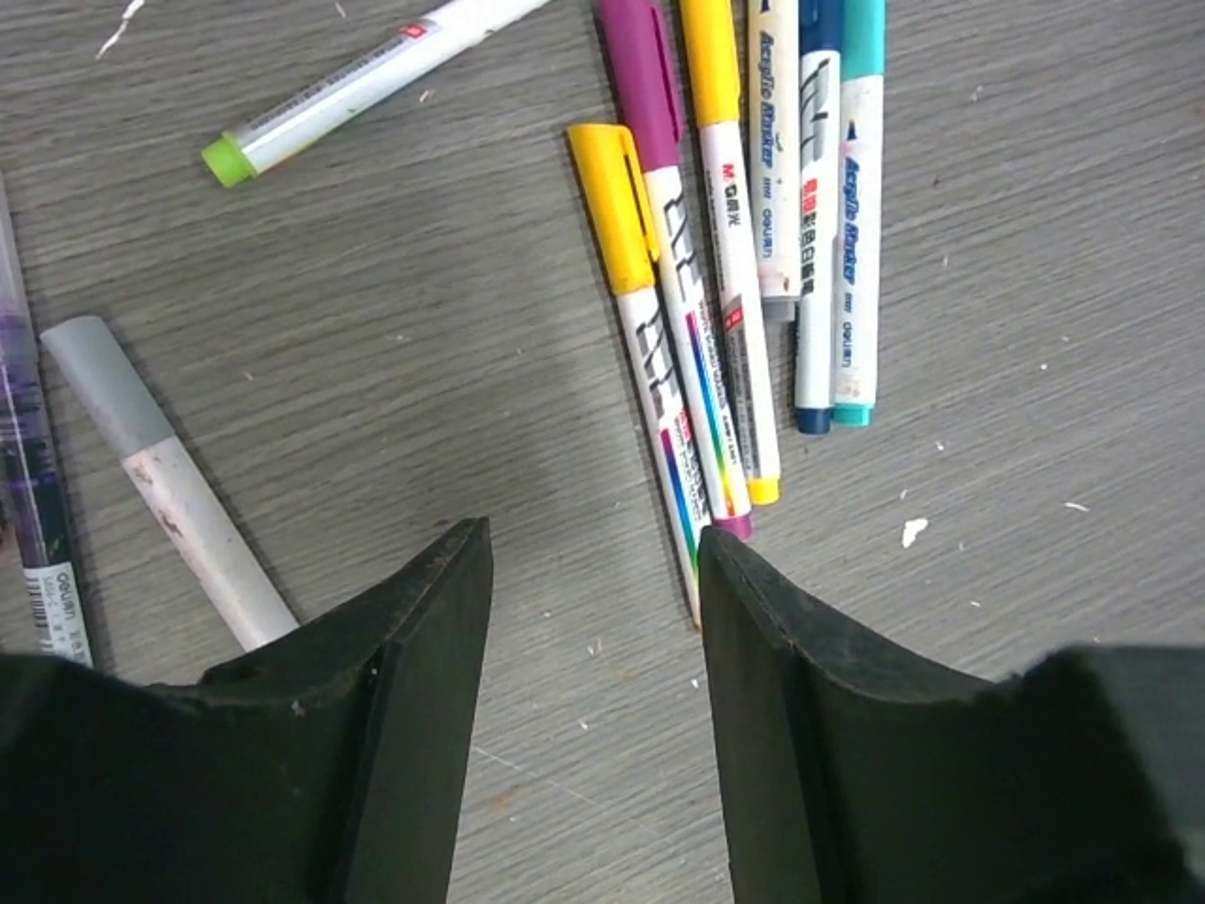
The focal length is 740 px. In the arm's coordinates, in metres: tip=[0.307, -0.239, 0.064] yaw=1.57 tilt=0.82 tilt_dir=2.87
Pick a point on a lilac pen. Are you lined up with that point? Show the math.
Lilac pen: pixel (642, 57)
Where the gripper would land if lowered straight down: (543, 500)
Offset right in the picture ≈ 0.021 m
Offset up in the picture ≈ 0.109 m
Picture right, in the arm's axes = (cos(yaw), sin(yaw)) = (cos(1.57), sin(1.57)) = (0.001, 1.000)
Picture up, in the arm's axes = (-sin(yaw), cos(yaw)) = (-1.000, 0.001)
Move = offset right × picture right + offset up × picture up = 0.021 × (0.001, 1.000) + 0.109 × (-1.000, 0.001) = (-0.109, 0.021) m
Goal = tip + move = (0.307, -0.239) + (-0.109, 0.021) = (0.198, -0.218) m
Distance to move = √((-0.109)² + 0.021²) = 0.111 m
Lined up (within 0.02 m)? 0.111 ≥ 0.02, so no
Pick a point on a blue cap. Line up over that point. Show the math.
Blue cap: pixel (814, 422)
Where the gripper would land if lowered straight down: (543, 500)
Offset right in the picture ≈ 0.074 m
Offset up in the picture ≈ 0.020 m
Picture right, in the arm's axes = (cos(yaw), sin(yaw)) = (cos(1.57), sin(1.57)) = (0.001, 1.000)
Picture up, in the arm's axes = (-sin(yaw), cos(yaw)) = (-1.000, 0.001)
Move = offset right × picture right + offset up × picture up = 0.074 × (0.001, 1.000) + 0.020 × (-1.000, 0.001) = (-0.020, 0.074) m
Goal = tip + move = (0.307, -0.239) + (-0.020, 0.074) = (0.287, -0.165) m
Distance to move = √((-0.020)² + 0.074²) = 0.077 m
Already lined up (within 0.02 m)? 0.077 ≥ 0.02, so no
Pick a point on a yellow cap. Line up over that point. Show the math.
Yellow cap: pixel (712, 61)
Where the gripper would land if lowered straight down: (543, 500)
Offset right in the picture ≈ 0.039 m
Offset up in the picture ≈ 0.110 m
Picture right, in the arm's axes = (cos(yaw), sin(yaw)) = (cos(1.57), sin(1.57)) = (0.001, 1.000)
Picture up, in the arm's axes = (-sin(yaw), cos(yaw)) = (-1.000, 0.001)
Move = offset right × picture right + offset up × picture up = 0.039 × (0.001, 1.000) + 0.110 × (-1.000, 0.001) = (-0.110, 0.039) m
Goal = tip + move = (0.307, -0.239) + (-0.110, 0.039) = (0.197, -0.200) m
Distance to move = √((-0.110)² + 0.039²) = 0.117 m
Already lined up (within 0.02 m)? 0.117 ≥ 0.02, so no
